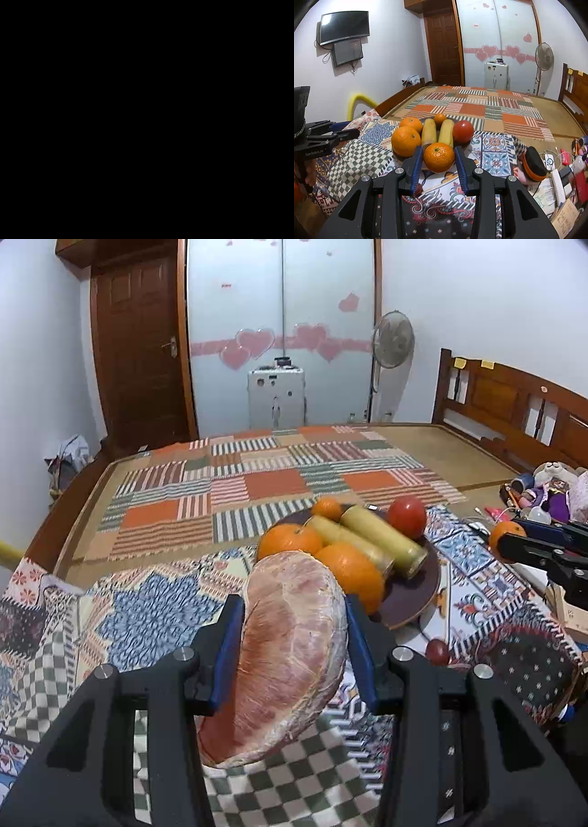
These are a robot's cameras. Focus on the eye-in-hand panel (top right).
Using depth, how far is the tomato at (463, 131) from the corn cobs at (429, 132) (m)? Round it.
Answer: Around 0.08 metres, point to point.
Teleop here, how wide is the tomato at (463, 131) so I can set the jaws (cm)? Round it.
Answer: Close to 5 centimetres.
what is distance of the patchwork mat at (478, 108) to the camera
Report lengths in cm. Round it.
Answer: I'd say 80 centimetres.
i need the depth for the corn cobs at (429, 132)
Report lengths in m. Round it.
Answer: It's roughly 0.26 metres from the lens.
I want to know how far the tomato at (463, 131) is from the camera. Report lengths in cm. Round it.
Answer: Estimated at 23 centimetres.
